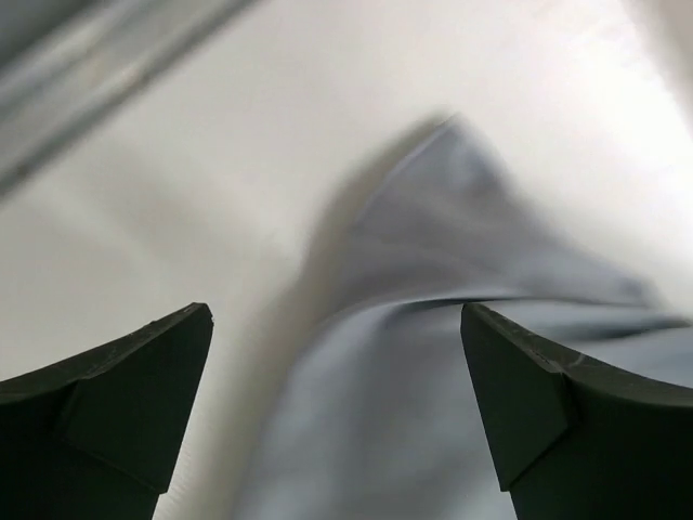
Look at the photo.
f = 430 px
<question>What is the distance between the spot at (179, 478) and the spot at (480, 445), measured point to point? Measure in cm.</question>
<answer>18.8</answer>
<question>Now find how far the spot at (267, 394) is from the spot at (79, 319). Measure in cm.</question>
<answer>10.9</answer>
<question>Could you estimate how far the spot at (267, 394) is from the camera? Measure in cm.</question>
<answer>25.1</answer>
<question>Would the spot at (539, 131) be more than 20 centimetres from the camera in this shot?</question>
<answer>Yes.</answer>
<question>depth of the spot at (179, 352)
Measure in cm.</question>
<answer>12.6</answer>
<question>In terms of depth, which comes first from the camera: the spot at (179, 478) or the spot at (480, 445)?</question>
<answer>spot at (179, 478)</answer>
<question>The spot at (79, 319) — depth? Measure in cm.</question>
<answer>21.8</answer>
